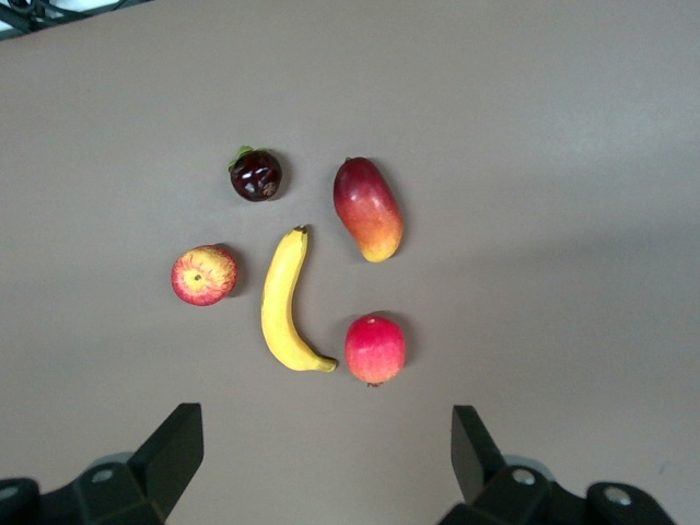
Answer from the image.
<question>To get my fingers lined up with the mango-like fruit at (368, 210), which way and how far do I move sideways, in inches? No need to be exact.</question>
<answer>right by 1 inch</answer>
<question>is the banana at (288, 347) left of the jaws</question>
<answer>yes</answer>
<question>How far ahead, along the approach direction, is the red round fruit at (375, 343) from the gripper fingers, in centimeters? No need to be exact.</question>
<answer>32 centimeters</answer>
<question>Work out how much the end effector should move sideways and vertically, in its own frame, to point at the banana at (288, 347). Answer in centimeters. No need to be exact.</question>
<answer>left by 7 centimeters, down by 7 centimeters</answer>
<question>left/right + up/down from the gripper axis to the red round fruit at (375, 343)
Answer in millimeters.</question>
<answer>right by 35 millimeters, down by 54 millimeters</answer>
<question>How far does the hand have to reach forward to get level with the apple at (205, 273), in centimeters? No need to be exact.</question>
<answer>34 centimeters</answer>
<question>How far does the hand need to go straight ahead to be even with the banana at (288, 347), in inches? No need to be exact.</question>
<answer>14 inches</answer>
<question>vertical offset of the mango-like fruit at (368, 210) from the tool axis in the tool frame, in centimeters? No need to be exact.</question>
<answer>up by 10 centimeters</answer>
